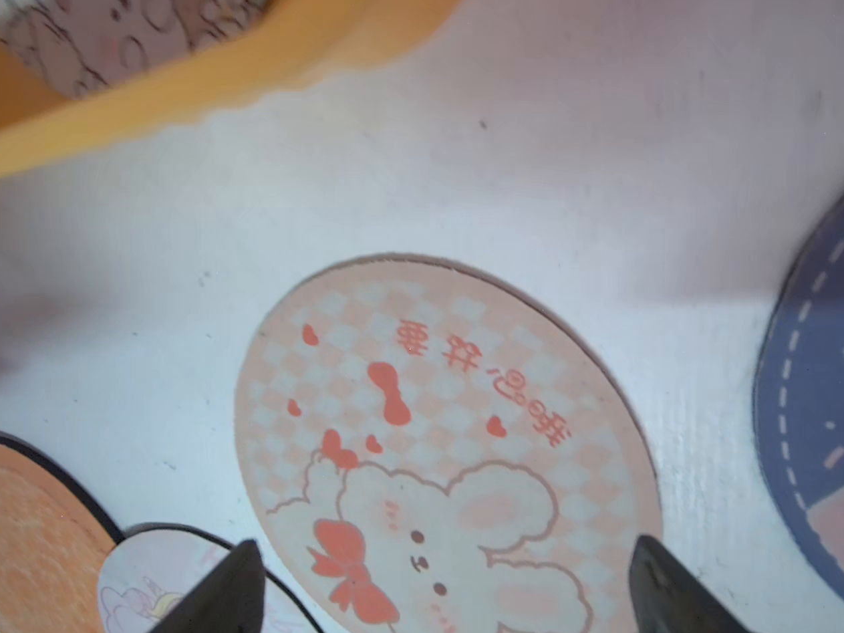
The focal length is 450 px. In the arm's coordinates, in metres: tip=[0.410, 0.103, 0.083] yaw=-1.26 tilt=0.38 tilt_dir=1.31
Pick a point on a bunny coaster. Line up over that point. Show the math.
Bunny coaster: at (448, 474)
Spot straight below the gripper: (524, 406)
Gap right in the image ≈ -0.029 m
Gap up in the image ≈ -0.033 m
Image right, in the arm's axes = (cos(yaw), sin(yaw)) = (cos(-1.26), sin(-1.26)) = (0.306, -0.952)
Image up, in the arm's axes = (-sin(yaw), cos(yaw)) = (0.952, 0.306)
Move = gap right × image right + gap up × image up = -0.029 × (0.306, -0.952) + (-0.033) × (0.952, 0.306) = (-0.040, 0.018) m
Target = tip + move = (0.410, 0.103) + (-0.040, 0.018) = (0.370, 0.121) m
Length of the move = √((-0.040)² + 0.018²) = 0.044 m
Already lined up (within 0.02 m)? 0.044 ≥ 0.02, so no
